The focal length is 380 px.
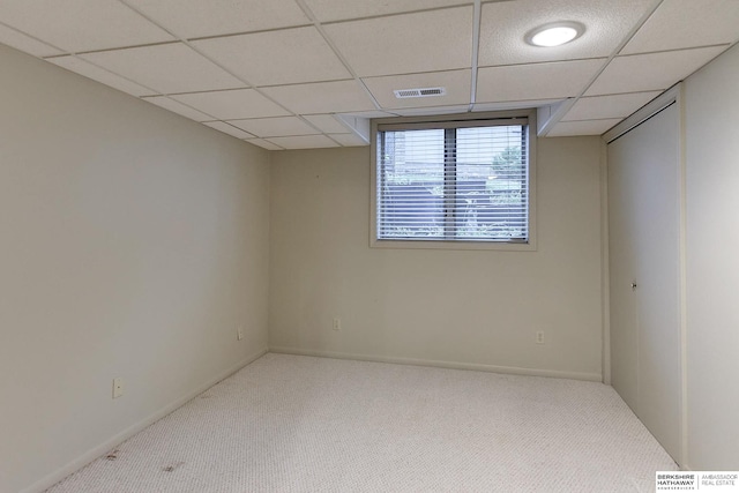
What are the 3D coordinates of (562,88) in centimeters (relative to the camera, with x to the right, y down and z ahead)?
(116, -94, 228)

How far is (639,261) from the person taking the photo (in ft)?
8.90

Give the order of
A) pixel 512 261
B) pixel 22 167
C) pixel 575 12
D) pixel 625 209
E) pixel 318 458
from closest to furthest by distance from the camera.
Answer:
pixel 575 12 → pixel 22 167 → pixel 318 458 → pixel 625 209 → pixel 512 261

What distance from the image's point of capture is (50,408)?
2037 millimetres

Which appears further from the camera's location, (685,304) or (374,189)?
(374,189)

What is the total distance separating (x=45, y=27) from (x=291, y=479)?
241 centimetres

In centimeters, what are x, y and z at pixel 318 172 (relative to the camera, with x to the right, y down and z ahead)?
(-55, -79, 410)

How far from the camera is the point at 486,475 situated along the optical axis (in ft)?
7.02

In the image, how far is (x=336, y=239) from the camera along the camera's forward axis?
13.3 feet

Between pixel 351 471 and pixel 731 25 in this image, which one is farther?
pixel 351 471

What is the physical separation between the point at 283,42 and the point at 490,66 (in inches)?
41.0

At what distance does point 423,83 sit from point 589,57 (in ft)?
2.74

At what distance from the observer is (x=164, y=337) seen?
283cm

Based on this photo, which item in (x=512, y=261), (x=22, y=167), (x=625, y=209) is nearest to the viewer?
(x=22, y=167)

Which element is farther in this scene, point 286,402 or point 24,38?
point 286,402

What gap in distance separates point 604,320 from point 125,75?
158 inches

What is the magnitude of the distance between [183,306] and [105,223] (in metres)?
0.93

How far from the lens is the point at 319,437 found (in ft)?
8.27

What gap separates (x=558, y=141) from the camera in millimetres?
3484

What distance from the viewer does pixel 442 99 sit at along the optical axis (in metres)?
2.53

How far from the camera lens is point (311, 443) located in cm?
244

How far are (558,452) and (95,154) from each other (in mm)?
3321

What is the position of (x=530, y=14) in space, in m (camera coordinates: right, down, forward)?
(0.62, -0.89, 1.47)
